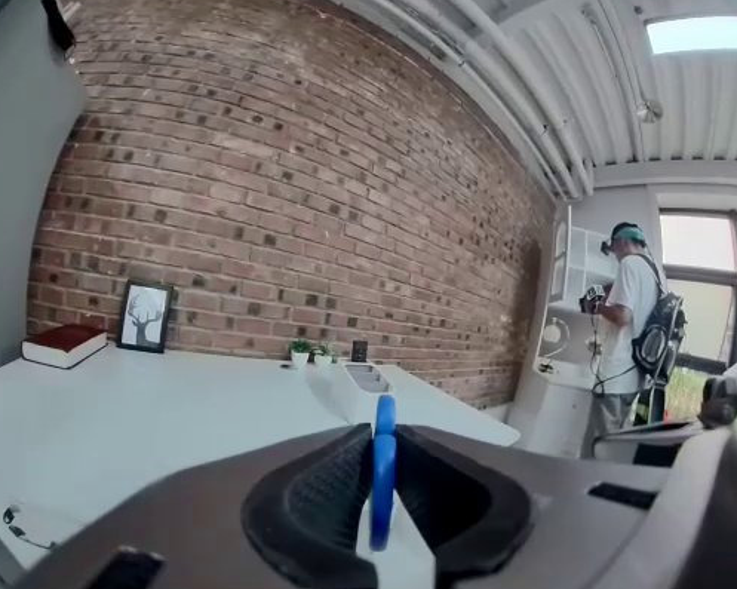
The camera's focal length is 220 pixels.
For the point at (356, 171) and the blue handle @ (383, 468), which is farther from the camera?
The point at (356, 171).
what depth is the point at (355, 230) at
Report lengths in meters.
0.893 meters.
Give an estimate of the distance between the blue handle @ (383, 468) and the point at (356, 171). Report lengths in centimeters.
99.3 centimeters.
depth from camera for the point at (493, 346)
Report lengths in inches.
58.5 inches.
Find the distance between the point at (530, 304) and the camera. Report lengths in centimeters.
178.5 centimeters.
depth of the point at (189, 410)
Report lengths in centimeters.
34.0 centimeters.
